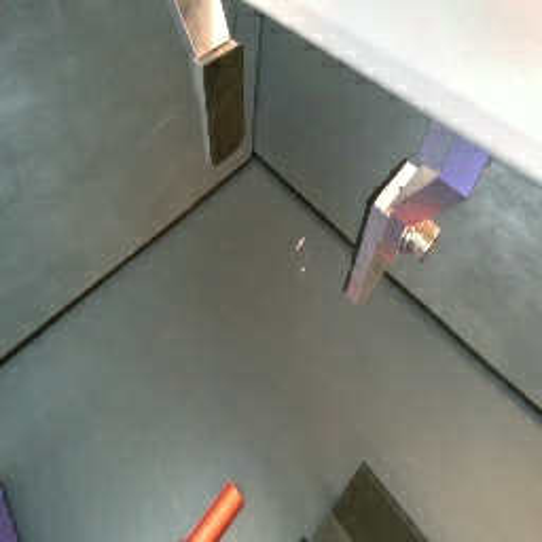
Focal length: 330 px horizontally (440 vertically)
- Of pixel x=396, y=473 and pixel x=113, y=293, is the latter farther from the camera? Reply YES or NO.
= YES.
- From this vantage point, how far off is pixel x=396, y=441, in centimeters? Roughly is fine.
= 28
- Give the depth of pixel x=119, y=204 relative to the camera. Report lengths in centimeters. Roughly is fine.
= 35
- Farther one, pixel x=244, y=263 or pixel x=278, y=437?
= pixel x=244, y=263
